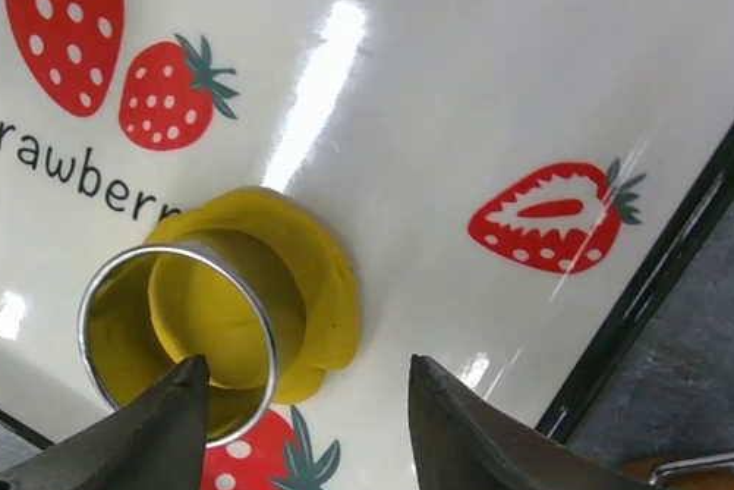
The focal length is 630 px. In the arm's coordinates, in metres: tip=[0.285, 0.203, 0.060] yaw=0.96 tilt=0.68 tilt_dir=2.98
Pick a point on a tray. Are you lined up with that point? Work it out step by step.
Tray: pixel (513, 103)
Where the gripper would land if it went straight down: (366, 308)
Error right in the image ≈ 0.039 m
Error up in the image ≈ 0.061 m
Image right, in the arm's axes = (cos(yaw), sin(yaw)) = (cos(0.96), sin(0.96)) = (0.574, 0.819)
Image up, in the arm's axes = (-sin(yaw), cos(yaw)) = (-0.819, 0.574)
Move = error right × image right + error up × image up = 0.039 × (0.574, 0.819) + 0.061 × (-0.819, 0.574) = (-0.028, 0.067) m
Target = tip + move = (0.285, 0.203) + (-0.028, 0.067) = (0.257, 0.270) m
Length of the move = √((-0.028)² + 0.067²) = 0.073 m
Lined up (within 0.02 m)? 0.073 ≥ 0.02, so no
